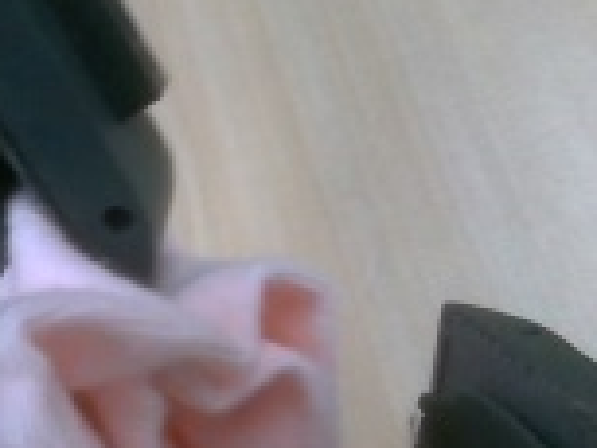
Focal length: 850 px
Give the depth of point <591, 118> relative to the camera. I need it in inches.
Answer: 8 in.
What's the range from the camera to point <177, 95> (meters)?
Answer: 0.23 m.
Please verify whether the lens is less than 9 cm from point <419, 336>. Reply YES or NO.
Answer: NO.
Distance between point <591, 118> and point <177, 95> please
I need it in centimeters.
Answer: 10 cm.
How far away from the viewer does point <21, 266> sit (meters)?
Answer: 0.09 m.
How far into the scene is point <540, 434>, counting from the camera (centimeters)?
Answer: 7 cm.
